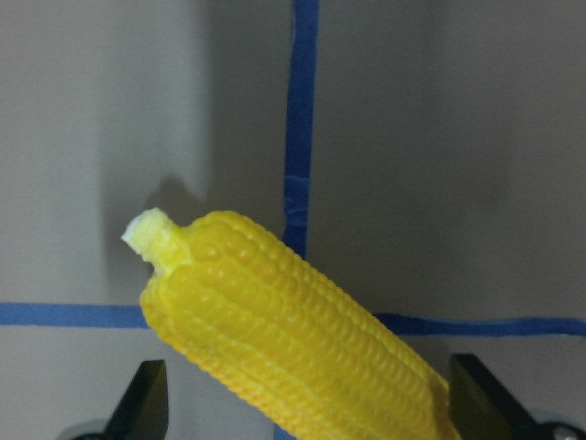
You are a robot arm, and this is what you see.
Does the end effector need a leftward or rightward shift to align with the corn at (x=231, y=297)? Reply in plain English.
Pretty sure it's left.
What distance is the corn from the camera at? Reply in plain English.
143 millimeters, roughly.
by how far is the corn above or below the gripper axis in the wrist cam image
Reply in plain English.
30 millimeters up in the wrist view.
